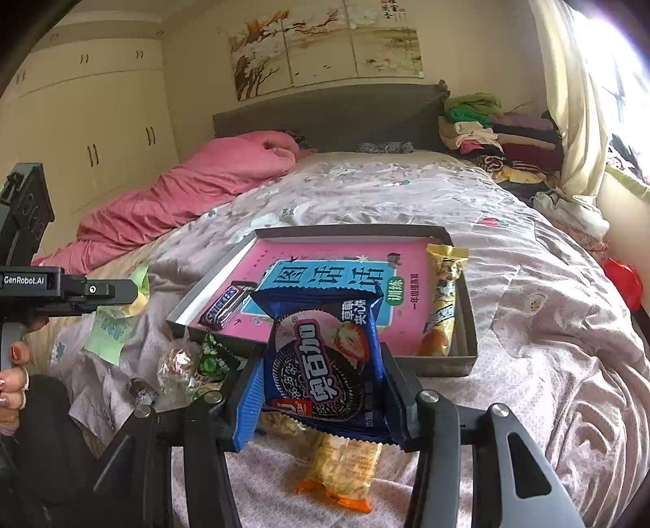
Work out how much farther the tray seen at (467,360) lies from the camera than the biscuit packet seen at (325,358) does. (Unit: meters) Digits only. 0.053
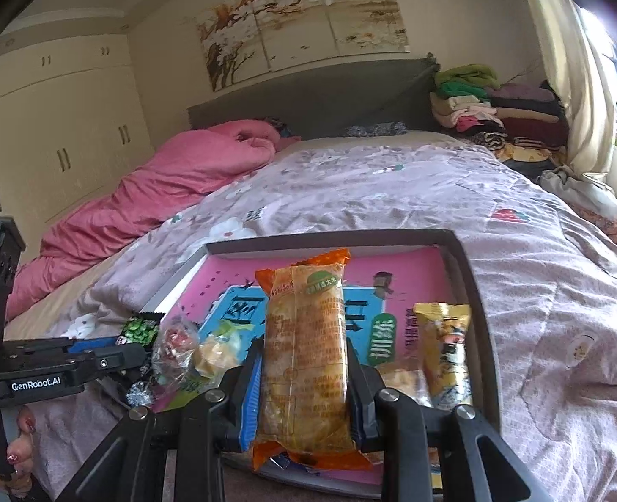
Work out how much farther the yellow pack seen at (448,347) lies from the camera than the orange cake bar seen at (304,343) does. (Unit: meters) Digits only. 0.023
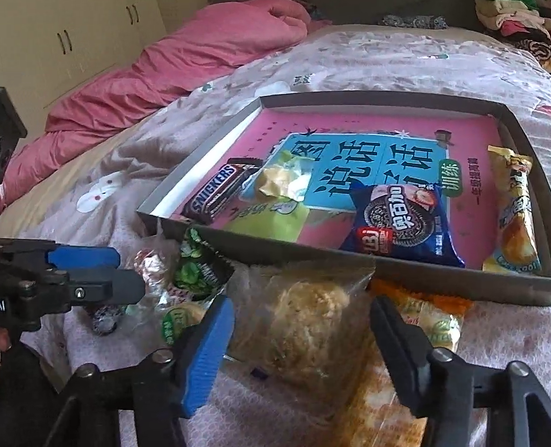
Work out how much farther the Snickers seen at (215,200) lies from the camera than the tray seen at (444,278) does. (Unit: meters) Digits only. 0.109
